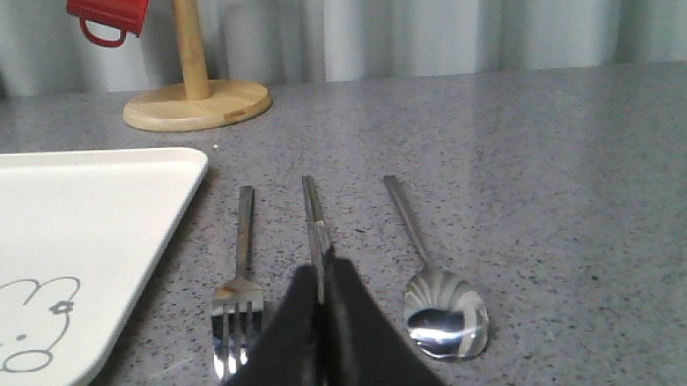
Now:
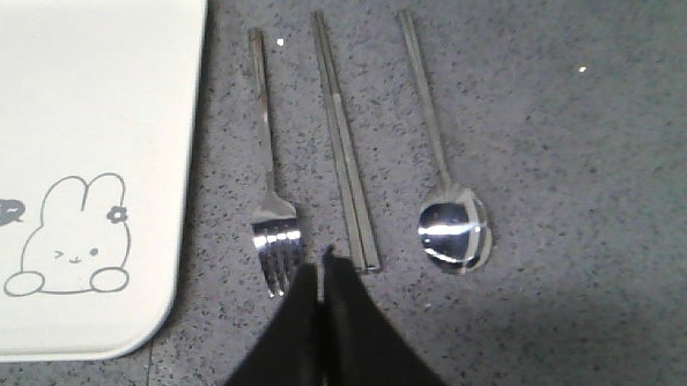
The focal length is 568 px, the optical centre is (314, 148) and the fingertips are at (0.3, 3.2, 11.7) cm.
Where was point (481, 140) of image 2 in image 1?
[470, 256]
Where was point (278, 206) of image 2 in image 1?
[244, 285]
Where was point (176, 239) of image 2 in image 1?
[116, 323]
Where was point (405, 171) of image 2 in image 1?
[389, 277]
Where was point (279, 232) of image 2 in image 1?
[240, 305]
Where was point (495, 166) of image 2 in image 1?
[487, 275]
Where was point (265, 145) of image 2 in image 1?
[240, 252]
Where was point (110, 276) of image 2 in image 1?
[30, 358]
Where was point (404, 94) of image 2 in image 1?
[389, 225]
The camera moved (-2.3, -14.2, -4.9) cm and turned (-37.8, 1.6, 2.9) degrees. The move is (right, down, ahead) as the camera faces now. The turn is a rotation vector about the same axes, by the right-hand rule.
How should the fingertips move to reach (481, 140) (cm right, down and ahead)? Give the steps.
In image 1: (470, 256)
Lens distortion: small
Corrected for the turn = (470, 256) rotated by (37.8, -1.6, -2.9) degrees = (464, -150)
Parallax in y = -150 - 140 = -290 px
Pixels from centre = -150 - 148 = -298 px
Depth = (focal length * move down - pixels from centre * move ahead) / parallax = (568 * (-14.2) - (-298) * (-4.9)) / (-290) = (-8065.6 - 1460.2) / (-290) = -9525.8 / (-290) = 32.8 cm
Right of the camera = (x - centre x) * depth / focal length = (481 - 314) * 32.8 / 568 = 9.6 cm
Down from the camera = (y - centre y) * depth / focal length = (140 - 148) * 32.8 / 568 = -0.5 cm
Offset = (right, down, depth) - fingertips = (9.6, -0.5, 32.8) - (0.3, 3.2, 11.7) = (9.3, -3.7, 21.1) cm
Between the fingers? no
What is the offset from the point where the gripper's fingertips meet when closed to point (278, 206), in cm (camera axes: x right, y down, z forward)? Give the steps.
In image 1: (244, 285)
Lens distortion: small
Corrected for the turn = (244, 285) rotated by (37.8, -1.6, -2.9) degrees = (219, -104)
Parallax in y = -104 - 206 = -310 px
Pixels from centre = -104 - 148 = -252 px
Depth = (focal length * move down - pixels from centre * move ahead) / parallax = (568 * (-14.2) - (-252) * (-4.9)) / (-310) = (-8065.6 - 1234.8) / (-310) = -9300.4 / (-310) = 30.0 cm
Right of the camera = (x - centre x) * depth / focal length = (278 - 314) * 30.0 / 568 = -1.9 cm
Down from the camera = (y - centre y) * depth / focal length = (206 - 148) * 30.0 / 568 = 3.1 cm
Offset = (right, down, depth) - fingertips = (-1.9, 3.1, 30.0) - (0.3, 3.2, 11.7) = (-2.2, -0.1, 18.3) cm
Between the fingers? no
